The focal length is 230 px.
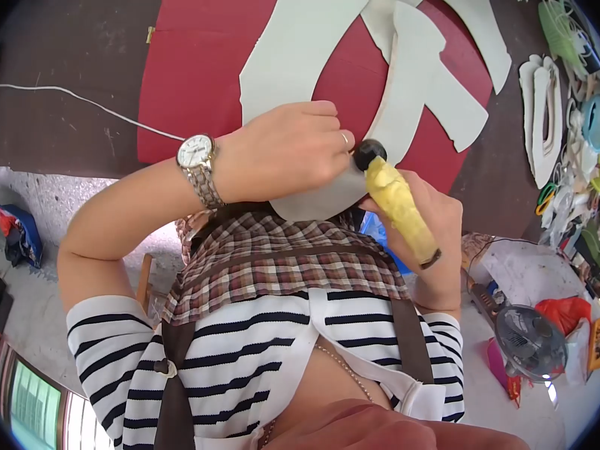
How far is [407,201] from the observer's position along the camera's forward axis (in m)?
0.16

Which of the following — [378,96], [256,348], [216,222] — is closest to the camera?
[256,348]

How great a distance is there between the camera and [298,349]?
6.82 inches

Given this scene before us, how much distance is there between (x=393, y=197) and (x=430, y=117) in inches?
5.59

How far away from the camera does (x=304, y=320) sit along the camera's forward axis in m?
0.18

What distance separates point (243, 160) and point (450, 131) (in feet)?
0.82

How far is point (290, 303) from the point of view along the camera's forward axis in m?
0.18

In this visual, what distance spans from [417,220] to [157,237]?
1249 mm

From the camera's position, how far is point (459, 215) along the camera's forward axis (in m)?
0.19

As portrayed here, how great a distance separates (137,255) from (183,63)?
1.29 metres

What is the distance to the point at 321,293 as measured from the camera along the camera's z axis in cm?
20.4

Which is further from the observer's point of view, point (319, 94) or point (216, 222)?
point (216, 222)

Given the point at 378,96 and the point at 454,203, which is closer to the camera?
the point at 454,203

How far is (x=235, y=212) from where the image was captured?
0.30 meters

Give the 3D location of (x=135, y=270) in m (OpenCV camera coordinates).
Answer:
(-1.000, 0.283, 1.126)

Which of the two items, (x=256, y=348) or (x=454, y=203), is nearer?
(x=256, y=348)

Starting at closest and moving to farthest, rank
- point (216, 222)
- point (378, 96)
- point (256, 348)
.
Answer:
1. point (256, 348)
2. point (378, 96)
3. point (216, 222)

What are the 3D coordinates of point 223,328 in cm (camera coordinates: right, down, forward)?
(-5.9, 8.0, 15.9)

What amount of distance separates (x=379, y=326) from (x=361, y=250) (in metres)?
0.08

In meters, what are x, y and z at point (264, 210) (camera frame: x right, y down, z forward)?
(-0.044, -0.018, 0.291)

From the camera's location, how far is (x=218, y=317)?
163mm

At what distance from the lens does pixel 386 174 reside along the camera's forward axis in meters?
0.17

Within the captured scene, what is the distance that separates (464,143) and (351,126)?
6.74 inches
